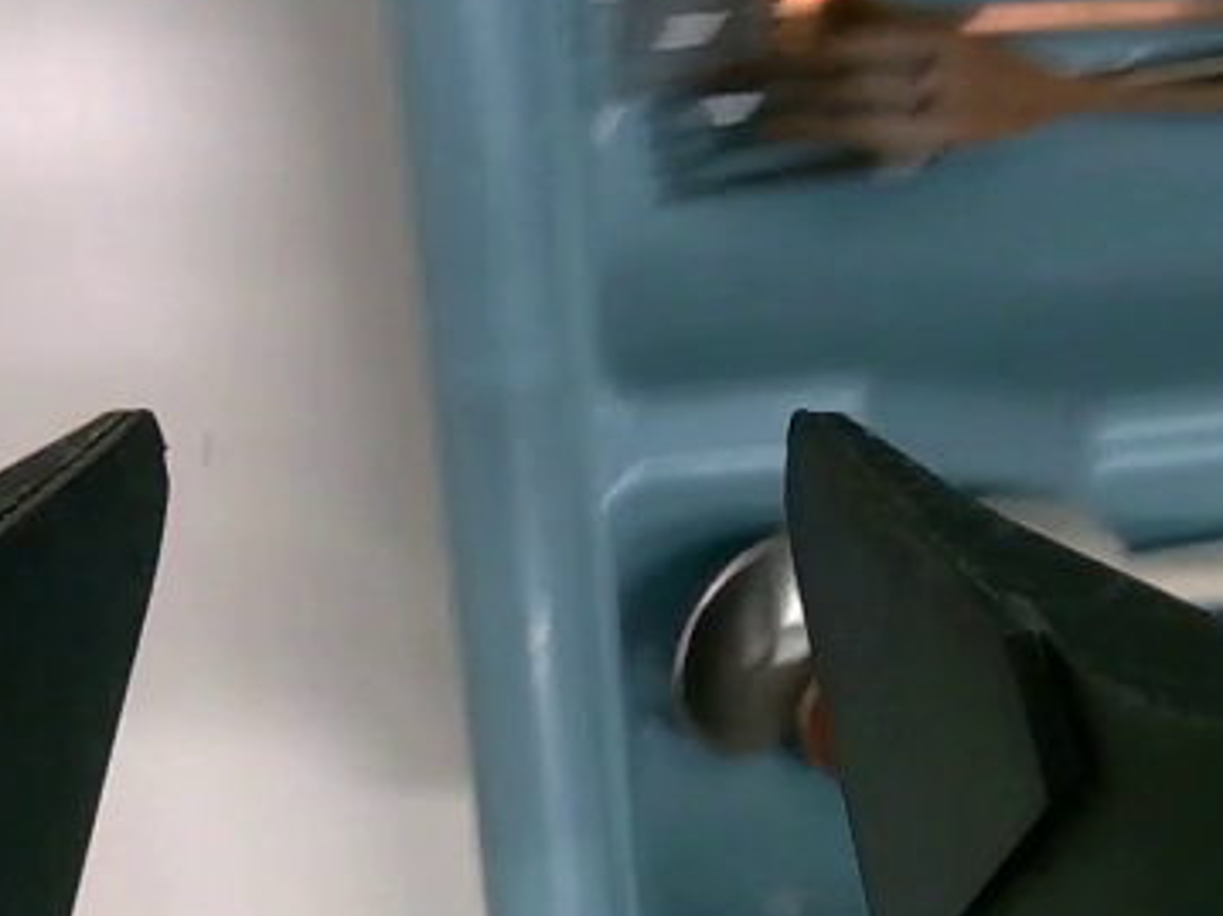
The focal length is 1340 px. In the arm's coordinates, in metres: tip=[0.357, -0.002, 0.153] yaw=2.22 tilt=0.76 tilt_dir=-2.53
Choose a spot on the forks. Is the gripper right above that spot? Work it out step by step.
Forks: pixel (1023, 69)
Going straight down, the gripper lands at: (465, 360)
Offset right in the image ≈ 0.112 m
Offset up in the image ≈ 0.045 m
Image right, in the arm's axes = (cos(yaw), sin(yaw)) = (cos(2.22), sin(2.22)) = (-0.605, 0.797)
Image up, in the arm's axes = (-sin(yaw), cos(yaw)) = (-0.797, -0.605)
Move = offset right × image right + offset up × image up = 0.112 × (-0.605, 0.797) + 0.045 × (-0.797, -0.605) = (-0.104, 0.062) m
Goal = tip + move = (0.357, -0.002) + (-0.104, 0.062) = (0.253, 0.060) m
Length of the move = √((-0.104)² + 0.062²) = 0.121 m
Lined up (within 0.02 m)? 0.121 ≥ 0.02, so no
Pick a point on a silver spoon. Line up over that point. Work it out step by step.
Silver spoon: pixel (744, 635)
Going straight down, the gripper lands at: (465, 360)
Offset right in the image ≈ 0.057 m
Offset up in the image ≈ -0.071 m
Image right, in the arm's axes = (cos(yaw), sin(yaw)) = (cos(2.22), sin(2.22)) = (-0.605, 0.797)
Image up, in the arm's axes = (-sin(yaw), cos(yaw)) = (-0.797, -0.605)
Move = offset right × image right + offset up × image up = 0.057 × (-0.605, 0.797) + (-0.071) × (-0.797, -0.605) = (0.022, 0.088) m
Goal = tip + move = (0.357, -0.002) + (0.022, 0.088) = (0.379, 0.086) m
Length of the move = √(0.022² + 0.088²) = 0.091 m
Lined up before the move (within 0.02 m)? 0.091 ≥ 0.02, so no
